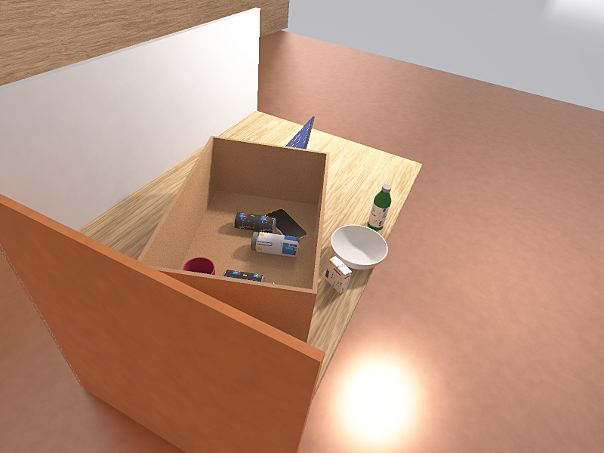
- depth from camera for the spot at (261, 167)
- About 1.33 m
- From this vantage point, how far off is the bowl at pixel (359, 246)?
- About 1.26 m
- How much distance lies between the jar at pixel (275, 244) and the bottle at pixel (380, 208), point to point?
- About 0.38 m
